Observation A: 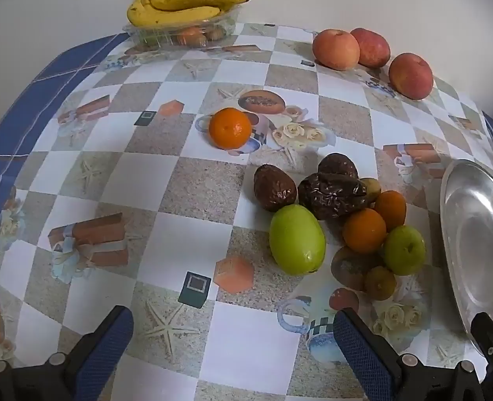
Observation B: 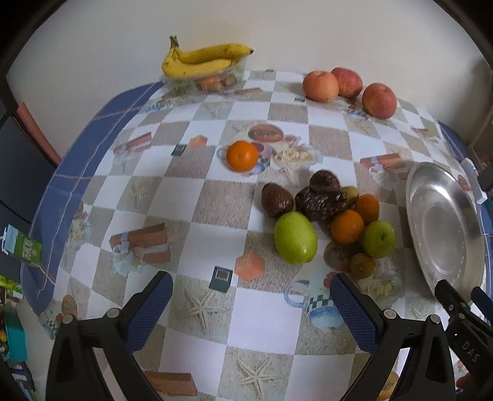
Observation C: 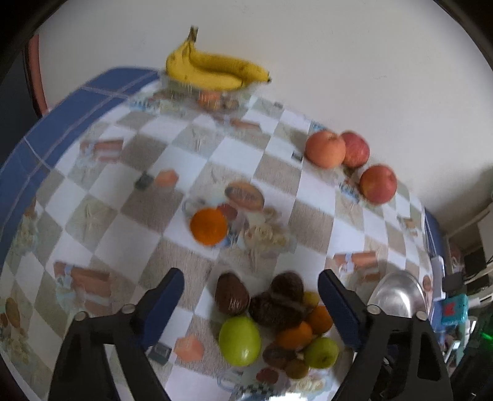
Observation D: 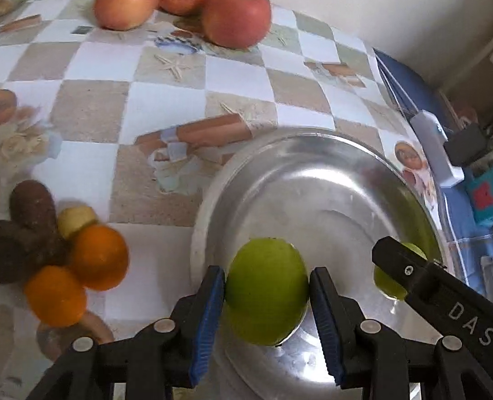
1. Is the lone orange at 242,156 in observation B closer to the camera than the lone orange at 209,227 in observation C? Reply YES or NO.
NO
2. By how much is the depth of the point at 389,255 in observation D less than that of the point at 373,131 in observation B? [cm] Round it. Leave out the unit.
12
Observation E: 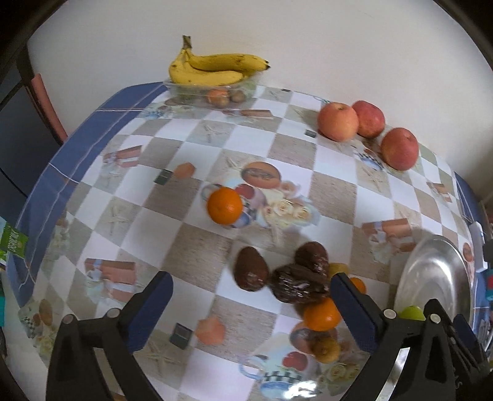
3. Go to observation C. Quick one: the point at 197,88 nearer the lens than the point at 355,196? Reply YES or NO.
YES
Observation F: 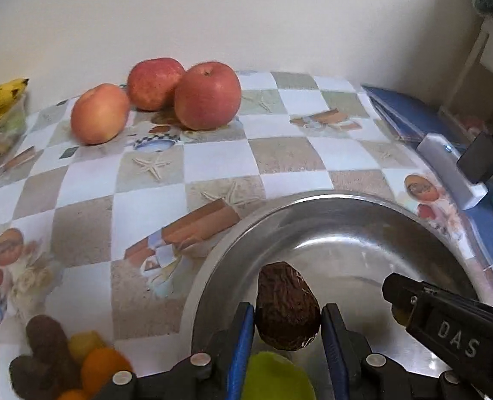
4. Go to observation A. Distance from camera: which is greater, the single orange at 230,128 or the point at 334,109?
point at 334,109
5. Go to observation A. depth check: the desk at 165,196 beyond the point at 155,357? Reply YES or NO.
YES
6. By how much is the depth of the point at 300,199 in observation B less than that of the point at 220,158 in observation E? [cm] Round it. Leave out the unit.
7
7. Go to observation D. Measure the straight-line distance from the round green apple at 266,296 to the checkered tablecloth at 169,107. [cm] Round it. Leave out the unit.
17
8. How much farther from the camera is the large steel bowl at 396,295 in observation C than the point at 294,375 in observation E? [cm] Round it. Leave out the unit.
10
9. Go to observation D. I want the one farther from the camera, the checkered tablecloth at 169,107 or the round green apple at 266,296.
checkered tablecloth
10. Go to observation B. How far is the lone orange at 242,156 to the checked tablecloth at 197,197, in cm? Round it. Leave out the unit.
7
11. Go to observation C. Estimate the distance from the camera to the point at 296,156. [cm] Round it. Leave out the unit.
31
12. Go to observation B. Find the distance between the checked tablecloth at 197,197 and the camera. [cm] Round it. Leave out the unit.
23
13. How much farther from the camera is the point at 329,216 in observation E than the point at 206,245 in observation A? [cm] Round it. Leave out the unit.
3
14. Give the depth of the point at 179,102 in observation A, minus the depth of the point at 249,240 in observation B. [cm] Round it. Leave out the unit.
7
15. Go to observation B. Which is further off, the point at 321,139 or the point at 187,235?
point at 321,139
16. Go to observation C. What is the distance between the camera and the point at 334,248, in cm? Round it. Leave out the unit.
24
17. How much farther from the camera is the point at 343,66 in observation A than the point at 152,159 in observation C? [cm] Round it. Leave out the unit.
7
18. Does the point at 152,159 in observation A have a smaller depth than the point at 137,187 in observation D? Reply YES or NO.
NO
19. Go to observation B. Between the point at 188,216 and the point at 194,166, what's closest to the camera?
point at 188,216
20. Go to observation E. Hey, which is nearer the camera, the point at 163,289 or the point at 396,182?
point at 163,289
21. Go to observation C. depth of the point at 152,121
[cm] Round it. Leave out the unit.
26
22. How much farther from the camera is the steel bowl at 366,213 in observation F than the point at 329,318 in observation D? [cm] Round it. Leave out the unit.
12
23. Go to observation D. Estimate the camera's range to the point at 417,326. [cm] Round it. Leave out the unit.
20
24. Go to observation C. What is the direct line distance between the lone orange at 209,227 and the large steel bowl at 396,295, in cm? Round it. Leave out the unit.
33
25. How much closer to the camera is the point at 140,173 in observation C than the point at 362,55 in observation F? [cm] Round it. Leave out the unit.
18
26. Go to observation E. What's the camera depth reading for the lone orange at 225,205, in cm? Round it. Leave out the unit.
19
